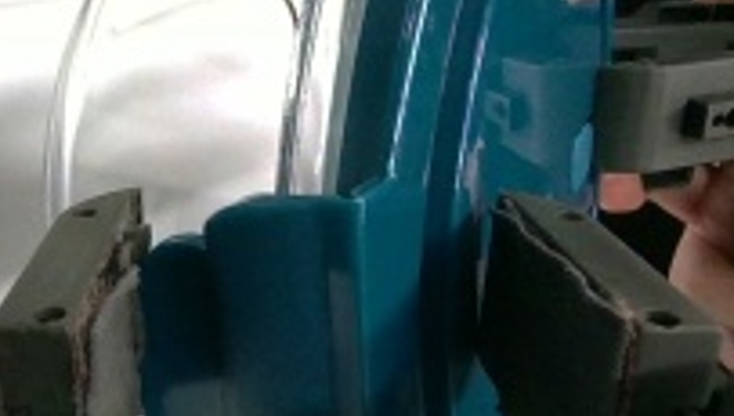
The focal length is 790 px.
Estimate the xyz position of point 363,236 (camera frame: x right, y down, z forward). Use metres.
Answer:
(-0.001, 0.003, 0.084)

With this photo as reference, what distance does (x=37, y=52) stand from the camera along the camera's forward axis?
0.270 metres

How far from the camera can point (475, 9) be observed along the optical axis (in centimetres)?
11.0

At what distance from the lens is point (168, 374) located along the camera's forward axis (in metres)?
0.100

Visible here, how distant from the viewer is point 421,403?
0.106m

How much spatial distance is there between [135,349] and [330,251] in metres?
0.027

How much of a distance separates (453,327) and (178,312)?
0.037 m

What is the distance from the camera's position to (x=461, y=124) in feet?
0.339

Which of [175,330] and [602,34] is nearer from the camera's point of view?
[175,330]

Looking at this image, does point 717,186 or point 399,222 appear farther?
point 717,186

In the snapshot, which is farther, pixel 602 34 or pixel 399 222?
pixel 602 34

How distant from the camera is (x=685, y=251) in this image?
0.288m

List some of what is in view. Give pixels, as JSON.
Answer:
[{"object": "clear bowl", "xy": [204, 27]}]

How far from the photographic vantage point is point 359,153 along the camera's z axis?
3.67 inches

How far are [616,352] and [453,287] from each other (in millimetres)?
34

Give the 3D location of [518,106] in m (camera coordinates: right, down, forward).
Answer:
(0.026, -0.018, 0.146)

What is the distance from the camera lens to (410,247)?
0.096 metres
